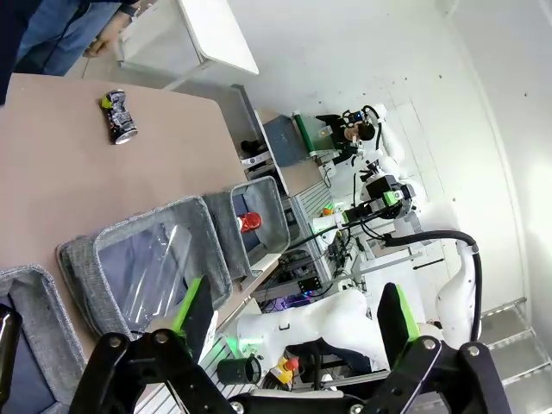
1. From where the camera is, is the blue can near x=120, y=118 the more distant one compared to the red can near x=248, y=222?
No.
